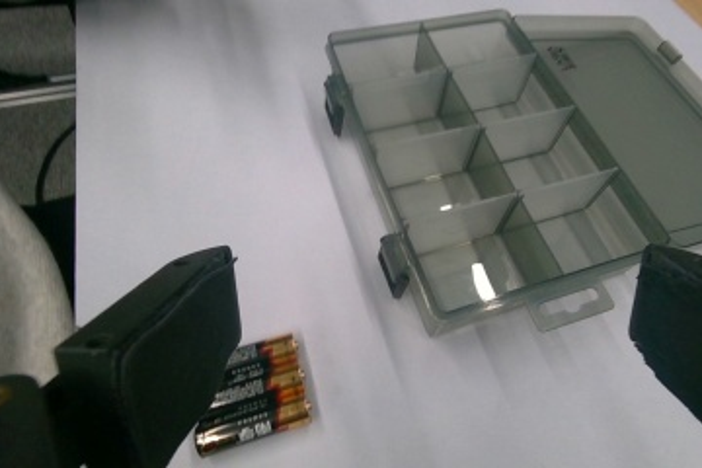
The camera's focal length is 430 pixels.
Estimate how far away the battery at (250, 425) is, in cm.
17.6
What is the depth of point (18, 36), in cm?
136.1
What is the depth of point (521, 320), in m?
0.23
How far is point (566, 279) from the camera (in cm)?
19.9
